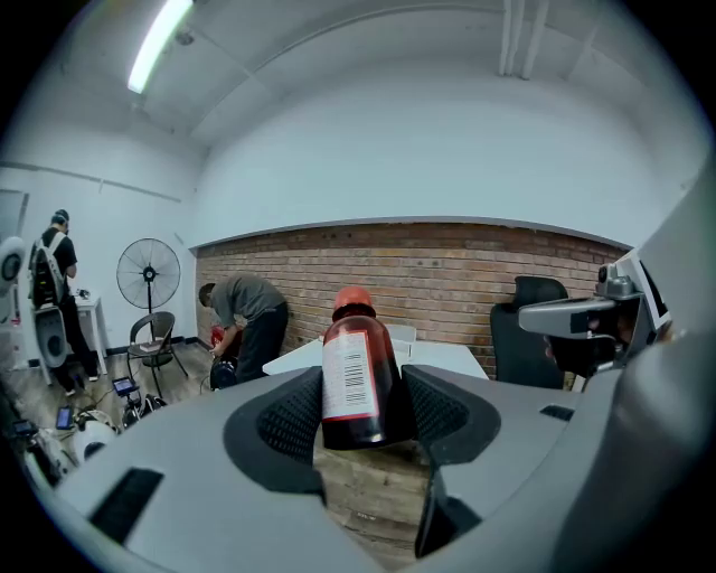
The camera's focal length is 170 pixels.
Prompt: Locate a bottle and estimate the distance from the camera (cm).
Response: (x=356, y=384), 7.9 centimeters

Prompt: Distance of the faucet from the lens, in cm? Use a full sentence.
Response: I can't tell, because I don't see any faucet.

